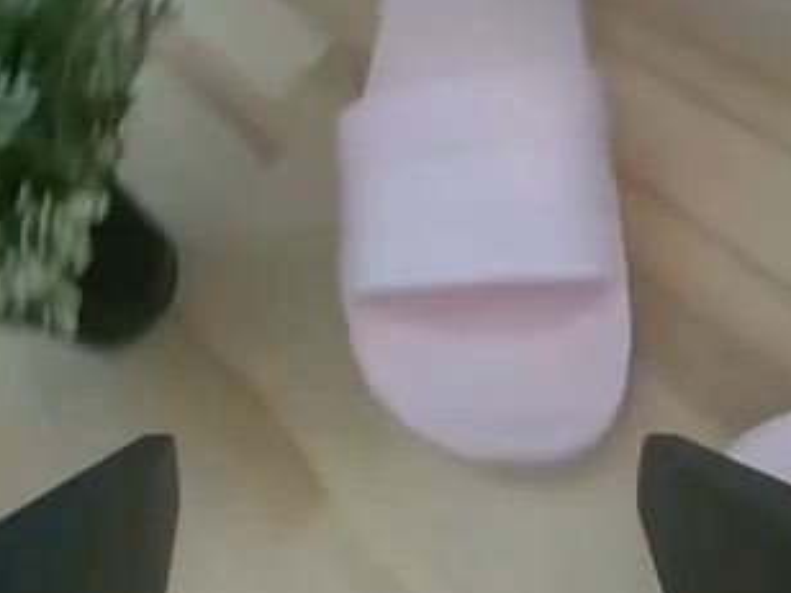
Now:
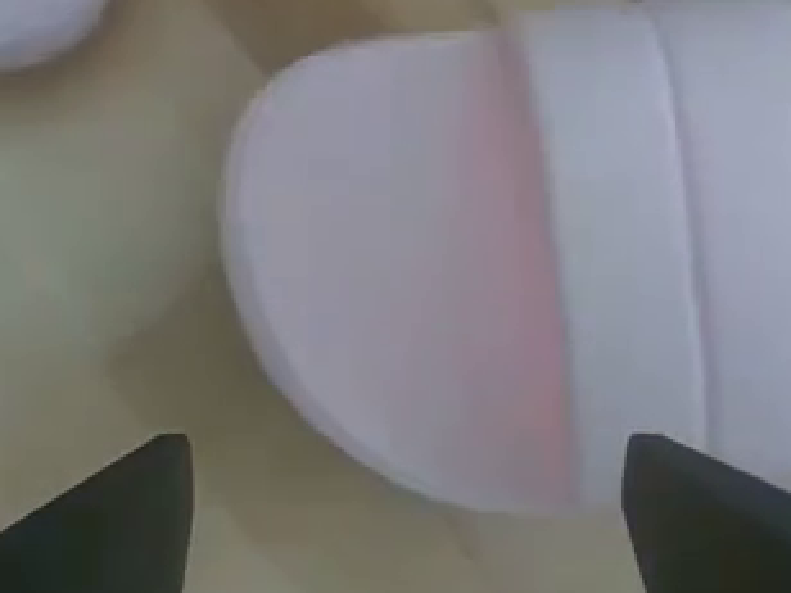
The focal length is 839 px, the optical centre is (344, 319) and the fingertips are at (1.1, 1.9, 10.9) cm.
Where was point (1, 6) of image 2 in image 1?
[557, 429]
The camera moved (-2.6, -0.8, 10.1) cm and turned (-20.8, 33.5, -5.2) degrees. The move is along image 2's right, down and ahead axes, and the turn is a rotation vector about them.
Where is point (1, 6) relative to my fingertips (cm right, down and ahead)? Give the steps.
Match in image 1: (557, 429)
Lens distortion: small
Without the rotation = (557, 429) rotated by (20.8, -33.5, 5.2) degrees = (48, 106)
Disparity in y = 106 - 6 = 100 px
Pixels from centre = 106 - 319 = -213 px
Depth = (focal length * move down - pixels from centre * move ahead) / disparity = (839 * (-0.8) - (-213) * 10.1) / 100 = (-671.2 - (-2151.3)) / 100 = 1480.1 / 100 = 14.8 cm
Right of the camera = (x - centre x) * depth / focal length = (1 - 344) * 14.8 / 839 = -6.1 cm
Down from the camera = (y - centre y) * depth / focal length = (6 - 319) * 14.8 / 839 = -5.5 cm
Offset = (right, down, depth) - fingertips = (-6.1, -5.5, 14.8) - (1.1, 1.9, 10.9) = (-7.2, -7.4, 3.9) cm
Between the fingers? no
